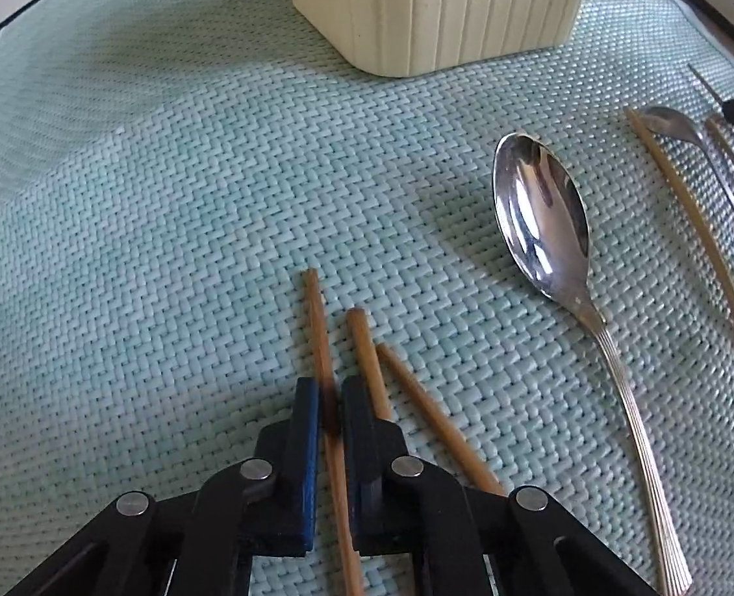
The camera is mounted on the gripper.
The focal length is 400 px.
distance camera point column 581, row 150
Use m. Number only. 0.163
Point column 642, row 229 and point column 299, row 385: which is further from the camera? point column 642, row 229
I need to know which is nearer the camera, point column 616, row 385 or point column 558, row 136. point column 616, row 385
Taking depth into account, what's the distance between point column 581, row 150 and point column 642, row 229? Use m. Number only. 0.047
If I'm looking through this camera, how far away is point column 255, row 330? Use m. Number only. 0.137
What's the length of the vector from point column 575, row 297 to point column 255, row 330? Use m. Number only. 0.119
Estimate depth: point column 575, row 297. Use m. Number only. 0.137
